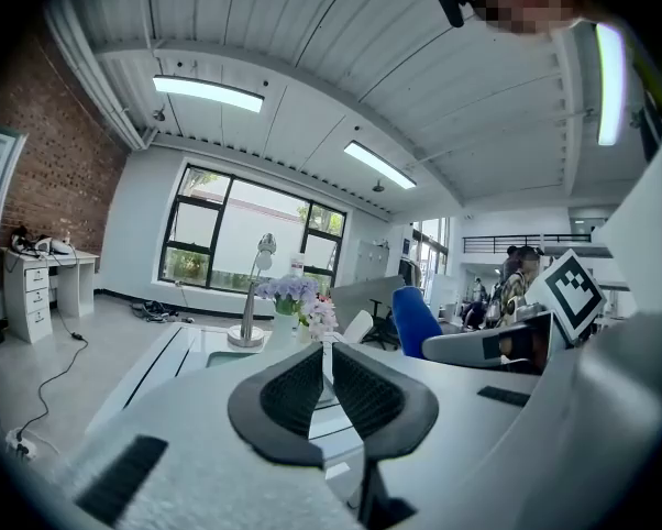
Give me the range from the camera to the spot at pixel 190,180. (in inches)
93 in

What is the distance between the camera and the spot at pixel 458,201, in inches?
100 in

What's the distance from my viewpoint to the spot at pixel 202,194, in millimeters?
2511 mm

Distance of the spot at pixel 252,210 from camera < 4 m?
yes

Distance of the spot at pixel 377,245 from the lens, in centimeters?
360 cm

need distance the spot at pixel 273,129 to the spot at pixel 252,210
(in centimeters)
159 cm

